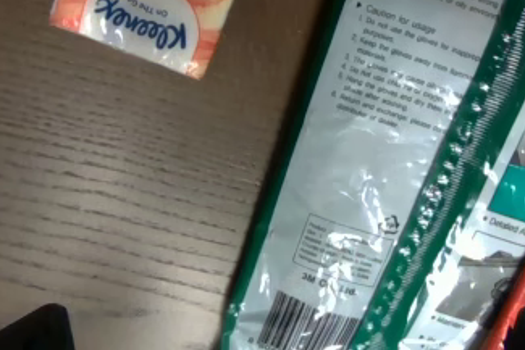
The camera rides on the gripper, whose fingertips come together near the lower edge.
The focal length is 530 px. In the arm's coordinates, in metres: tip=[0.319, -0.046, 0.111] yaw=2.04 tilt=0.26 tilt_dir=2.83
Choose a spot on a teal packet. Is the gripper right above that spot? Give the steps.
Teal packet: at (451, 110)
Going straight down, the gripper lands at: (226, 153)
Gap right in the picture ~ 0.077 m
Gap up in the picture ~ 0.022 m
Picture right, in the arm's axes = (cos(yaw), sin(yaw)) = (cos(2.04), sin(2.04)) = (-0.452, 0.892)
Picture up, in the arm's axes = (-sin(yaw), cos(yaw)) = (-0.892, -0.452)
Move = gap right * picture right + gap up * picture up = 0.077 * (-0.452, 0.892) + 0.022 * (-0.892, -0.452) = (-0.054, 0.059) m
Target = tip + move = (0.319, -0.046) + (-0.054, 0.059) = (0.265, 0.013) m
Length of the move = sqrt((-0.054)**2 + 0.059**2) = 0.080 m
Lined up (within 0.02 m)? 0.080 >= 0.02, so no
